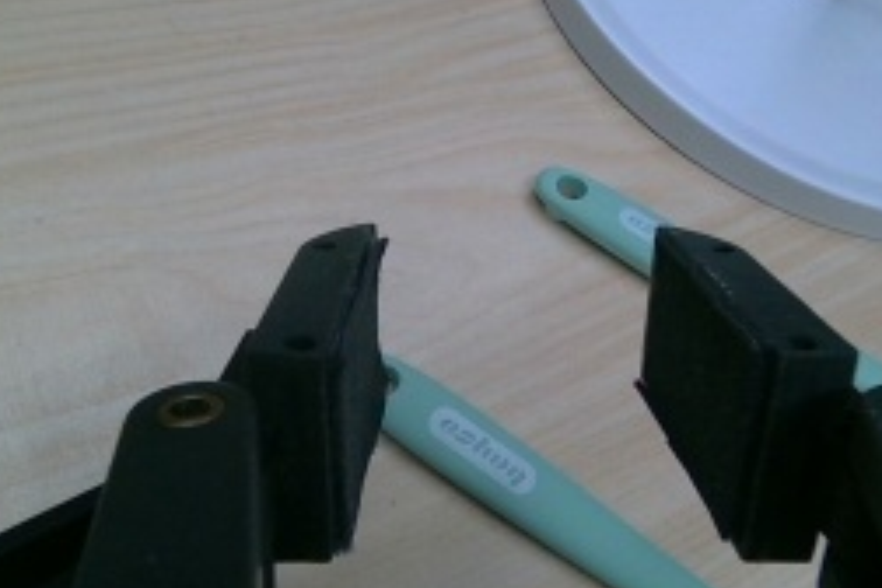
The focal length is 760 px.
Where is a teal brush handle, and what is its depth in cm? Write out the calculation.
Position in the image: (435, 425)
Opposite edges: (586, 572), (621, 524)
Size in pixels = sqrt((621 - 586)^2 + (572 - 524)^2) = 59 px
Real size ≈ 1.2 cm
Depth = focal length * real size / size in pixels = 760 * 1.2 / 59 = 15.5 cm
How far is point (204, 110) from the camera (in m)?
0.184
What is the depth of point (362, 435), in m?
0.091
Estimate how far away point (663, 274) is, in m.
0.108
